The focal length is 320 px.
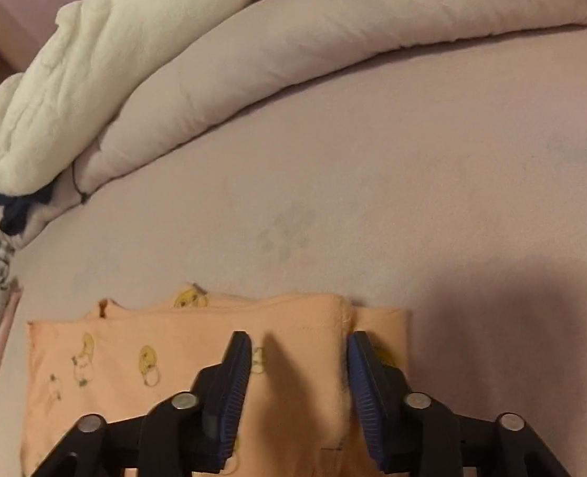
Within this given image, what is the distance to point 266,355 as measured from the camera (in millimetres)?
130

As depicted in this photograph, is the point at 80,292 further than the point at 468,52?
Yes

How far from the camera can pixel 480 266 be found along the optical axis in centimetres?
11.7

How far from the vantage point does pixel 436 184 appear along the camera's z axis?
14.9 centimetres

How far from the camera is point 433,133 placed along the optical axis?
16.8 cm

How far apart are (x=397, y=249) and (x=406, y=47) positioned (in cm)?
19.5

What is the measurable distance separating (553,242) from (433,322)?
2.51 inches

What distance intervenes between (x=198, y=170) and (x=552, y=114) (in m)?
0.275

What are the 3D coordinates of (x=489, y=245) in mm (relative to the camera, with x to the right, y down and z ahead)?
(83, 2, 120)

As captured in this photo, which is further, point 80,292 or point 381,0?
point 80,292

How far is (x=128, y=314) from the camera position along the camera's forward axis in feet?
0.658

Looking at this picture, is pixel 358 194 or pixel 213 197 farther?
pixel 213 197

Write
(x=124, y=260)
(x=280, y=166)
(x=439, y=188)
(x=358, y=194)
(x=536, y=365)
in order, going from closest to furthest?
(x=536, y=365) → (x=439, y=188) → (x=358, y=194) → (x=280, y=166) → (x=124, y=260)

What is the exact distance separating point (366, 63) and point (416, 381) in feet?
0.799

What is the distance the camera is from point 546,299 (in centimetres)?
9.5

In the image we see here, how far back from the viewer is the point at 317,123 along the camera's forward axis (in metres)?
0.225

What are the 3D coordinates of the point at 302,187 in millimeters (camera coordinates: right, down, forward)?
(6, -31, 195)

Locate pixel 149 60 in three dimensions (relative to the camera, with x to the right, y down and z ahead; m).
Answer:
(-0.173, -0.216, 0.319)

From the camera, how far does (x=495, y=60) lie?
174mm

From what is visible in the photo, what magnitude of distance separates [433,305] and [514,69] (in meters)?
0.179

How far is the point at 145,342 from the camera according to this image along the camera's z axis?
17.8 centimetres

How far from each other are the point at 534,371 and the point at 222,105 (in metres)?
0.298

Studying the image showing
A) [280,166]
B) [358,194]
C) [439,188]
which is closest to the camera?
[439,188]
